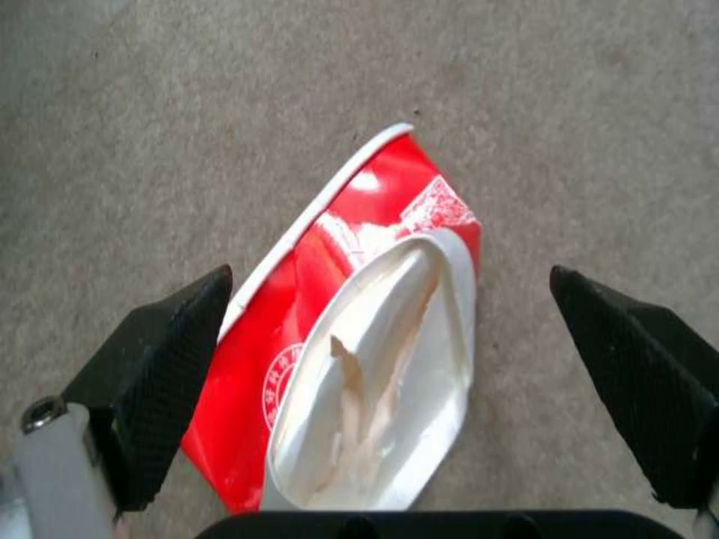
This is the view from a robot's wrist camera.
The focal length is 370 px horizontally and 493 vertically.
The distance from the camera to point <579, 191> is 0.191 meters.
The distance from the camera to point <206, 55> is 0.212 meters.
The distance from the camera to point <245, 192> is 0.193 meters.
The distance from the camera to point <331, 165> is 0.195 meters.
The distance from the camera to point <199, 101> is 0.205 meters.
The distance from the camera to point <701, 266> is 0.181 meters.
